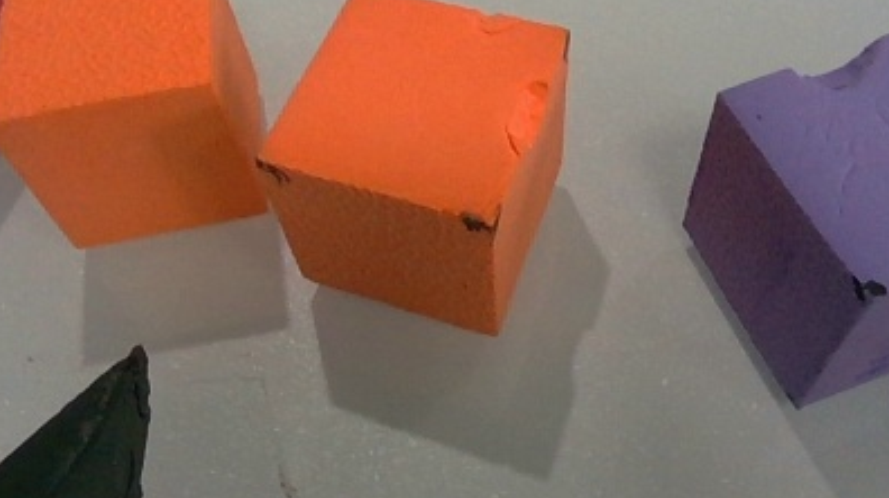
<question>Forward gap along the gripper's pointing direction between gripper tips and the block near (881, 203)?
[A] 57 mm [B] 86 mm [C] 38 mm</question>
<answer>[B]</answer>
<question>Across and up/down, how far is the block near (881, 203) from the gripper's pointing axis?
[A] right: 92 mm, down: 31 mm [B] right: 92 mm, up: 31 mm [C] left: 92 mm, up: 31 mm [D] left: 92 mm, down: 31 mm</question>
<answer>[A]</answer>
